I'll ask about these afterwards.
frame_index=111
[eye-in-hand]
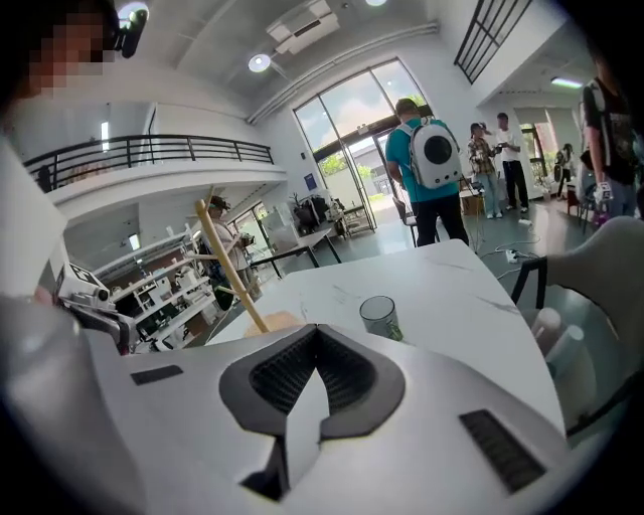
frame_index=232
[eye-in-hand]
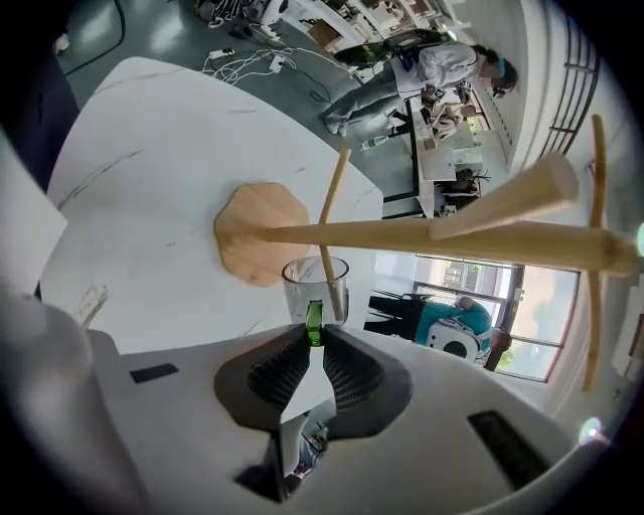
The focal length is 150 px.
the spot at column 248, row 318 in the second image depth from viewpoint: 0.22 metres
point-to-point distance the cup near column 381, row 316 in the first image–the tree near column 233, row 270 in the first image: 0.29 metres
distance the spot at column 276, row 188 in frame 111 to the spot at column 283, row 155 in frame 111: 1.06 metres
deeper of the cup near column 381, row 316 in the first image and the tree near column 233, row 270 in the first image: The tree
